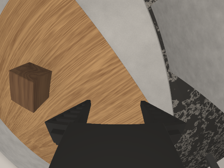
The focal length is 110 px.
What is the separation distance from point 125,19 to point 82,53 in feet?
0.199

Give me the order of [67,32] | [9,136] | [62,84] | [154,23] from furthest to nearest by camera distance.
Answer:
[154,23] → [9,136] → [62,84] → [67,32]

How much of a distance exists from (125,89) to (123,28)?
2.80 inches

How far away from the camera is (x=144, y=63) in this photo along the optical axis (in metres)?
0.125

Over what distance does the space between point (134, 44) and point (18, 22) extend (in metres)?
0.163

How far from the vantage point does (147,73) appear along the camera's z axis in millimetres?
129

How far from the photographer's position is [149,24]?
108mm

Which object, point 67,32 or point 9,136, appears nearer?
point 67,32

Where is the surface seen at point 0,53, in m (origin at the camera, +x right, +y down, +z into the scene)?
(-0.192, -0.053, 0.121)

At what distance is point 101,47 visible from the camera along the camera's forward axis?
118mm

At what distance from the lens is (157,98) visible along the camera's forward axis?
0.463 feet

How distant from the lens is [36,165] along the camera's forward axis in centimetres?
25.8

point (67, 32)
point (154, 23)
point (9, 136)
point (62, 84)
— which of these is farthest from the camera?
point (154, 23)

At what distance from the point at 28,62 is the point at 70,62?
2.75 inches

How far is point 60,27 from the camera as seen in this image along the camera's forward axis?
11.0cm

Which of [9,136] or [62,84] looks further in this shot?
[9,136]

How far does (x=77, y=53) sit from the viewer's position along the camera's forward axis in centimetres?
12.2

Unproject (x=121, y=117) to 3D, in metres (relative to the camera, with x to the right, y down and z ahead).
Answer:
(0.014, 0.046, 0.151)

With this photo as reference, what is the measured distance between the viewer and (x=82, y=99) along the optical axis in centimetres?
14.3

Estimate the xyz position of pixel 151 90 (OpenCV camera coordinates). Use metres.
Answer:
(0.050, 0.008, 0.137)

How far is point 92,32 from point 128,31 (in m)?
0.040

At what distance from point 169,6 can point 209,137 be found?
7.614ft

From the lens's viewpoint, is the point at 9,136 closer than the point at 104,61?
No
